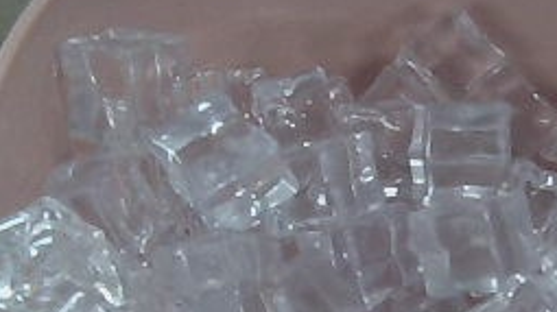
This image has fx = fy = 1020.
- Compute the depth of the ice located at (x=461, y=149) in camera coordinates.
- About 253 mm.
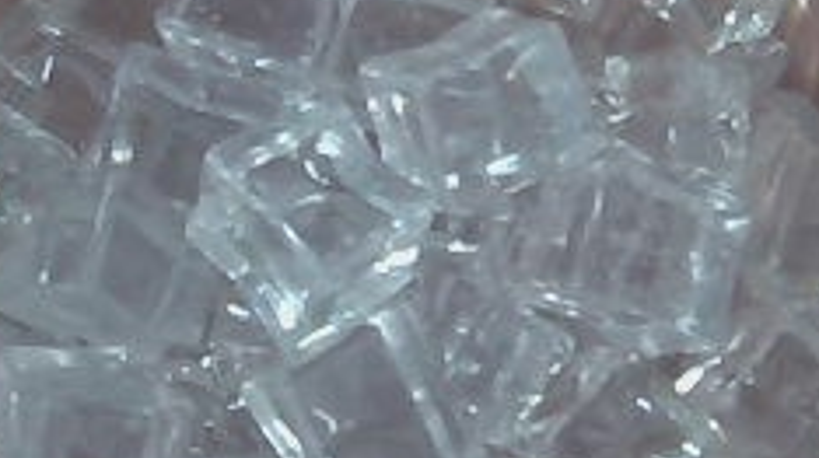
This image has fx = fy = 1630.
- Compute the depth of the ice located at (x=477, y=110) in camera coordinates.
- About 226 mm.
